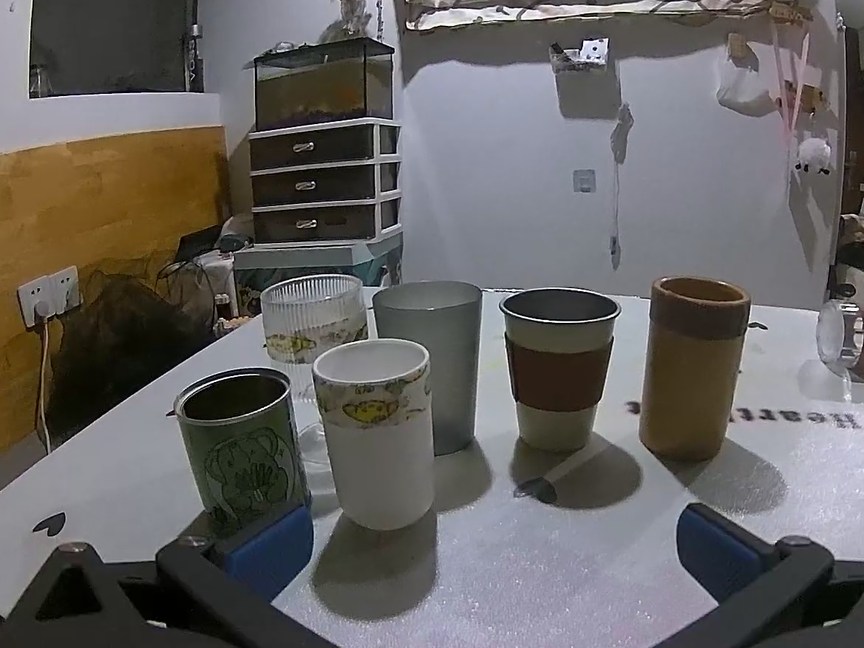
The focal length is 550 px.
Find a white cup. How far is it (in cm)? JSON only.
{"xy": [370, 385], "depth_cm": 26.9}
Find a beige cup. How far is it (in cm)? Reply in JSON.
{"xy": [555, 331], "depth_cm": 35.5}
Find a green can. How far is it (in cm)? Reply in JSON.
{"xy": [264, 454], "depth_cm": 29.2}
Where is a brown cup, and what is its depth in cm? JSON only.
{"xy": [699, 318], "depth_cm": 34.1}
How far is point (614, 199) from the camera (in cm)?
129.2
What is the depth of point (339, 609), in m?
0.26
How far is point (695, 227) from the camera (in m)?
1.28
